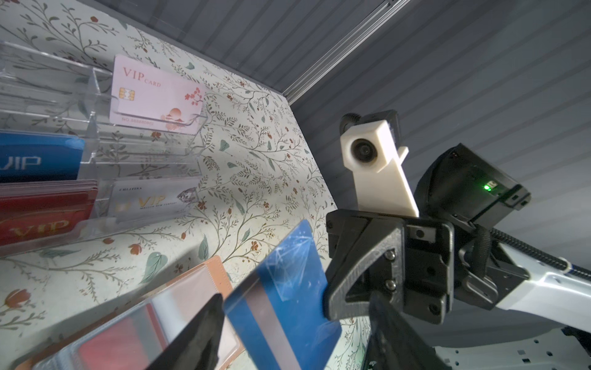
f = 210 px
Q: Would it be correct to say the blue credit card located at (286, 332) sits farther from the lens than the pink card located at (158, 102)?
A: no
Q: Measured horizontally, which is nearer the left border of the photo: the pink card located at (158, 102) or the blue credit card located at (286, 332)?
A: the pink card
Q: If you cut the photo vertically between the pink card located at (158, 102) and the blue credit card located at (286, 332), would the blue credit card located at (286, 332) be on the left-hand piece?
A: no
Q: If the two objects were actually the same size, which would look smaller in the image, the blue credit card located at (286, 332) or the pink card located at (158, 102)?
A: the pink card
